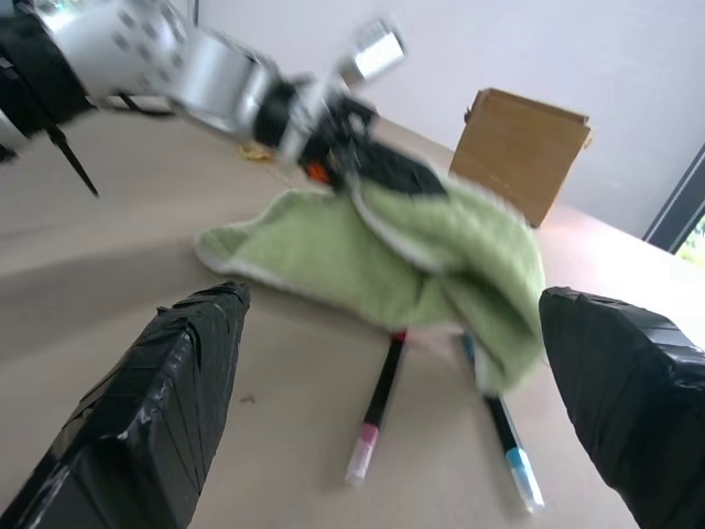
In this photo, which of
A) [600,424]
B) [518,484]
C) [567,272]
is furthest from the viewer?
[567,272]

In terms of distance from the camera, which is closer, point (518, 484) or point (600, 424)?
point (600, 424)

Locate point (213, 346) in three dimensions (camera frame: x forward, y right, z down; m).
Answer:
(0.079, -0.025, 0.015)

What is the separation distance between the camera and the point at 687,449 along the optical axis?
60 millimetres

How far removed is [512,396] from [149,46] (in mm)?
298

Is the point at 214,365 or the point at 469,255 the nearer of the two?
the point at 214,365

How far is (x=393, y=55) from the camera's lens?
29.2 cm

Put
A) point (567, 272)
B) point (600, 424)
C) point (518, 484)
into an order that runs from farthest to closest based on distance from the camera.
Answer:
point (567, 272)
point (518, 484)
point (600, 424)

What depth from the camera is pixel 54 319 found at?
248mm

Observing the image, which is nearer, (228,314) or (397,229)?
(228,314)

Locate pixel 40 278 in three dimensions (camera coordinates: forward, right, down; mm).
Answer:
(273, -196, 9)

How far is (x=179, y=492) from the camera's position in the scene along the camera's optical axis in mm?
65

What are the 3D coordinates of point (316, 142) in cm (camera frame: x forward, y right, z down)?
(28.4, -2.0, -7.9)

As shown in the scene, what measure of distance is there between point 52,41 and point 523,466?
0.332 meters

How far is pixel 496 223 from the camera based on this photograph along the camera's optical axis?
10.41 inches

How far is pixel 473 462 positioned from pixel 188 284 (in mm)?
208

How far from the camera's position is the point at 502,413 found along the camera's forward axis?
0.836 ft

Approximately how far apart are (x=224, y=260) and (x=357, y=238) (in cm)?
10.2

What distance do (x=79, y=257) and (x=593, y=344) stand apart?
31.8 cm

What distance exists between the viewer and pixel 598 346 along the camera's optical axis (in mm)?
78

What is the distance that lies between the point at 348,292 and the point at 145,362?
235 mm

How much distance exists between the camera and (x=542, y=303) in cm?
10.1

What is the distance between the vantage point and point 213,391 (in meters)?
0.078
